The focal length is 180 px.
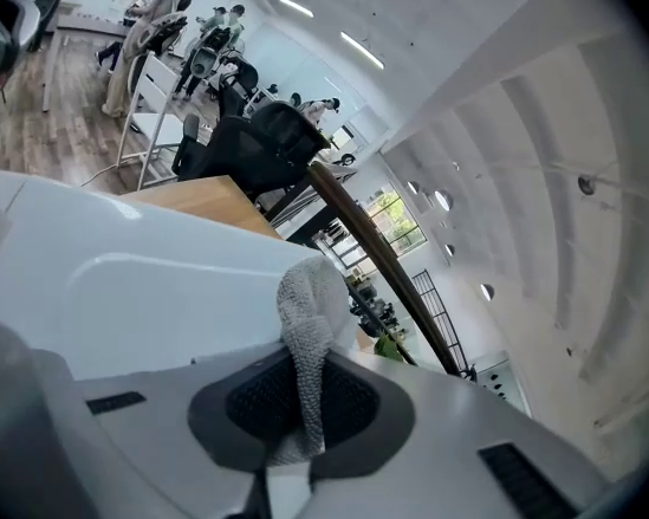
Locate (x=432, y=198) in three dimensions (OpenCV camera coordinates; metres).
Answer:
(3.738, -2.086, 5.592)

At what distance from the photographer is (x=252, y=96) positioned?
3.452 metres

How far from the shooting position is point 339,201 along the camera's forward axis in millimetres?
640

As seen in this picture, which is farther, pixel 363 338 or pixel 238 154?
pixel 363 338

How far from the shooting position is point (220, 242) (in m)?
0.129

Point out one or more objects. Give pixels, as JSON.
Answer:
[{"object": "cloth", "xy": [312, 309]}]

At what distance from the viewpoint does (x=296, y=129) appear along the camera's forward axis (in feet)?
1.806

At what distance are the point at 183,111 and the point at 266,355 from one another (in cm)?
357.9

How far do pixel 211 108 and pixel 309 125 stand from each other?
3.776 m

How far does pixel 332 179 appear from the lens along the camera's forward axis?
0.621 metres

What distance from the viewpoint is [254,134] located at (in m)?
0.538

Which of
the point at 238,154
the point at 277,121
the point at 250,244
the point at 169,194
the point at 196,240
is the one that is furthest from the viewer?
the point at 238,154

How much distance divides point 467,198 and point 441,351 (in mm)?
5224

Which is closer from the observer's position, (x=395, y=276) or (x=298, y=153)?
(x=298, y=153)

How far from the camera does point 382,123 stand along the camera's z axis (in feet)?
13.005

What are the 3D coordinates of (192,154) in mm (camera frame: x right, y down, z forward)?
(-749, -608, 778)

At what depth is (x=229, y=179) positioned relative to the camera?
568 millimetres

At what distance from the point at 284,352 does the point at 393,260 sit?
2.312ft
